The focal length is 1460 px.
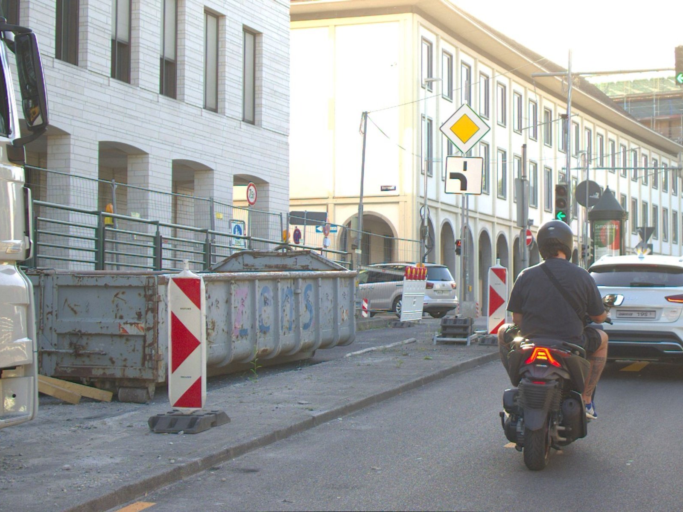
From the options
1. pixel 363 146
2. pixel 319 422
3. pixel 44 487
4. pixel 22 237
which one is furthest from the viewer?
pixel 363 146

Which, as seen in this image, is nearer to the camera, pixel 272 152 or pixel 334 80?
pixel 272 152

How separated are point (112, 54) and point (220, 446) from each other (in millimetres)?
22240

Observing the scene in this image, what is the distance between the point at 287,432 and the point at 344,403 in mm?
1934

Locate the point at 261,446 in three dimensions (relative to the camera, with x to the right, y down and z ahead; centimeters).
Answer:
(-59, 139, 1069)

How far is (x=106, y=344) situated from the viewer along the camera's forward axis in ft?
48.5

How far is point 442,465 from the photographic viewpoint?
10233mm

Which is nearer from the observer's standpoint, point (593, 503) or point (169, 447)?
point (593, 503)

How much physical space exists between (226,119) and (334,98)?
58.3 ft

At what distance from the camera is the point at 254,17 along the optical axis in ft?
128

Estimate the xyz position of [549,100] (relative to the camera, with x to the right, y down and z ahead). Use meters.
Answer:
(9.93, -7.39, 69.77)

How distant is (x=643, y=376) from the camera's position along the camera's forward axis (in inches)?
704

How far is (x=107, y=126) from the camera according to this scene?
31420 mm

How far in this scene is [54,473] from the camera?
9219 millimetres

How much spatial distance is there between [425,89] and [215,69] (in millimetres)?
17681

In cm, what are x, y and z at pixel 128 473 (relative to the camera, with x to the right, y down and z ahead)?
(-133, 135, 917)

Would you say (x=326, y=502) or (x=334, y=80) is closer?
(x=326, y=502)

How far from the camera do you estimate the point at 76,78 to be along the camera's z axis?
30.0 m

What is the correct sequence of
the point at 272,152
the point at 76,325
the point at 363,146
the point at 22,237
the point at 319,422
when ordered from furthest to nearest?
the point at 363,146
the point at 272,152
the point at 76,325
the point at 319,422
the point at 22,237

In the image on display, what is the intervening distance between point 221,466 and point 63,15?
844 inches

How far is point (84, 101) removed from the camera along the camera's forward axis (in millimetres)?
30482

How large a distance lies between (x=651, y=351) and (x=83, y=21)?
59.8 ft

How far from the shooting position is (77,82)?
99.1ft
